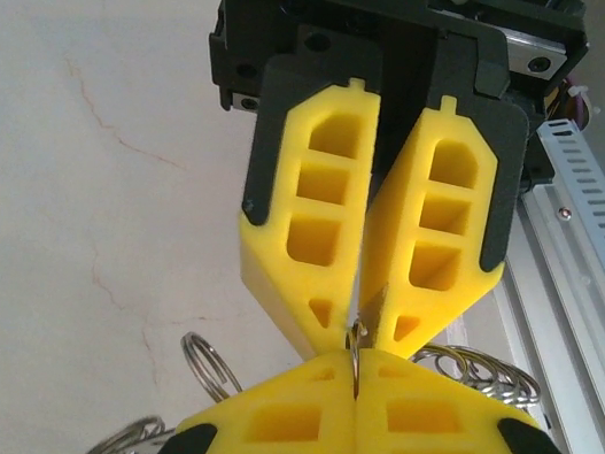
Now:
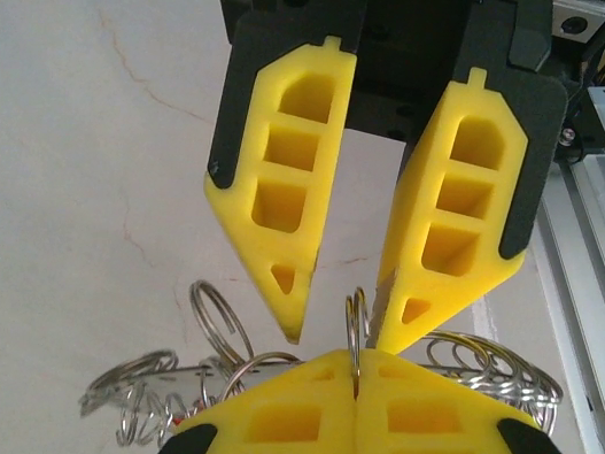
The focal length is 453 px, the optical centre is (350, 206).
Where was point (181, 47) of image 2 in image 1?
[149, 93]
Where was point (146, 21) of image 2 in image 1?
[114, 68]
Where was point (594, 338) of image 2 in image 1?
[549, 358]
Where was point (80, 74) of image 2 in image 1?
[48, 121]
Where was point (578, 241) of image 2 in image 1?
[530, 266]
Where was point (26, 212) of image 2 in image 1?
out of view
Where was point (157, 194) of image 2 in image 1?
[126, 237]
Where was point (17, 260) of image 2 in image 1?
out of view
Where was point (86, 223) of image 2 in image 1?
[54, 268]
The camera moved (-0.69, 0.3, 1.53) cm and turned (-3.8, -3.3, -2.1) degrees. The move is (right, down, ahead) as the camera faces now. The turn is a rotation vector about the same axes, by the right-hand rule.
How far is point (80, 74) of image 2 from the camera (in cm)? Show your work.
Match in image 1: (48, 121)
Lens distortion: small
Without the rotation = (48, 121) rotated by (3.8, 3.3, 2.1) degrees = (84, 83)
Disparity in y = 83 - 74 = 9 px, too small to triangulate
Depth: about 35.4 cm
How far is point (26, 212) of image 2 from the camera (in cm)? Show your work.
Match in image 1: out of view, so can't triangulate
Depth: about 29.1 cm
